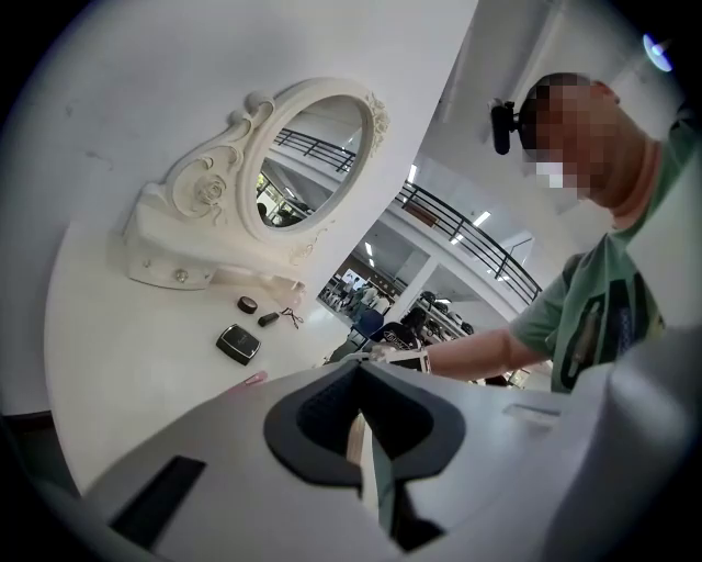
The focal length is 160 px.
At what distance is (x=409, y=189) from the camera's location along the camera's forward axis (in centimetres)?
361.9

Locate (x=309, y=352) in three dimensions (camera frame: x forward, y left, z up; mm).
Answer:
(425, 120, -204)

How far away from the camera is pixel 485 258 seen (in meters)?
3.257

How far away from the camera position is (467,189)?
12.886ft

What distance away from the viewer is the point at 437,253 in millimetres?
3173

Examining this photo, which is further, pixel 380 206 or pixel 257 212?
pixel 380 206

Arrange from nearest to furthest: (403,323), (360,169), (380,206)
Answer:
(360,169)
(380,206)
(403,323)

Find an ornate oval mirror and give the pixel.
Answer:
(302, 164)

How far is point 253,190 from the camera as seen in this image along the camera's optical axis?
360mm

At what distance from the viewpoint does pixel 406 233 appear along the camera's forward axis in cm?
333.3

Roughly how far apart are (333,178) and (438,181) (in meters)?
3.214

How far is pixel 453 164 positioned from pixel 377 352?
5563 mm

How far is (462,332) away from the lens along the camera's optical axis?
9.871 ft

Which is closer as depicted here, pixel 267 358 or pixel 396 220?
pixel 267 358

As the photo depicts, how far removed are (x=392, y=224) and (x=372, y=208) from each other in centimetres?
239.3

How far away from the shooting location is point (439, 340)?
3055 millimetres

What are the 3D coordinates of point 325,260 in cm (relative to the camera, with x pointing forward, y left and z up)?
(111.1, 19.3, 12.4)

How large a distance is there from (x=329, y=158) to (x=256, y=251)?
4.684 metres
